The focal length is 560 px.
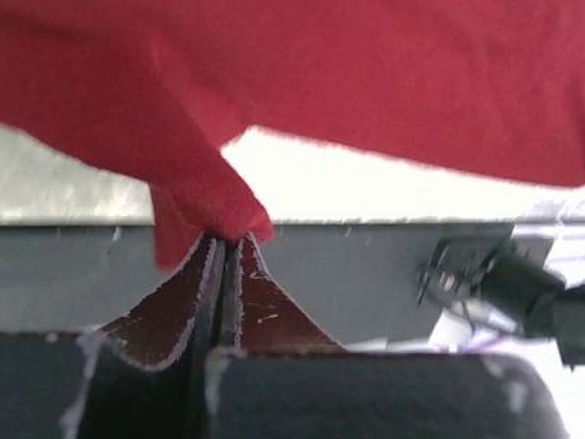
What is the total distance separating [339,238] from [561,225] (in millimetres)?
344

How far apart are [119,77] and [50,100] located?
0.03m

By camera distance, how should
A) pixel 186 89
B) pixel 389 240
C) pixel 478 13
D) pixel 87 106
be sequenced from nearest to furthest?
pixel 87 106
pixel 186 89
pixel 478 13
pixel 389 240

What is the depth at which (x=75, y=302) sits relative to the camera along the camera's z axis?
31.0 centimetres

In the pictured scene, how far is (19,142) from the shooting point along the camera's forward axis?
0.25 m

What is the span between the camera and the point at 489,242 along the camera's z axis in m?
0.55

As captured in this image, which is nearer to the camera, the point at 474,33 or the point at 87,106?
the point at 87,106

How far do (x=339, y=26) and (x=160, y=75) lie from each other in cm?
11.8

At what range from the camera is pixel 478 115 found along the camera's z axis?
1.412 feet

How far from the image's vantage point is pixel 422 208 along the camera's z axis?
18.60 inches

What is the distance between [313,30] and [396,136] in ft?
0.37

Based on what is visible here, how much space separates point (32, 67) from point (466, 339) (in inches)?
20.69

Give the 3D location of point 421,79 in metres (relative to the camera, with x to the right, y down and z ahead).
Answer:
(0.087, -0.096, 0.381)

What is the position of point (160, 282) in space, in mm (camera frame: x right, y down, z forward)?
(-81, 38, 341)

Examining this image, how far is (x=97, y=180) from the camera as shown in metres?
0.29

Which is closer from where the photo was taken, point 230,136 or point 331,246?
point 230,136

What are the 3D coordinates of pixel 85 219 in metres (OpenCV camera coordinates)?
(-0.111, 0.000, 0.294)

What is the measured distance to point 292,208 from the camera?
1.257 feet

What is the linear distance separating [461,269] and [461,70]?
209mm

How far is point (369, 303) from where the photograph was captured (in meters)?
0.49

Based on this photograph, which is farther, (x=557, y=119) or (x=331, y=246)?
(x=557, y=119)

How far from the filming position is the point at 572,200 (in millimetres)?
634

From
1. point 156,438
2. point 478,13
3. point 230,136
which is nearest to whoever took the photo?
point 156,438
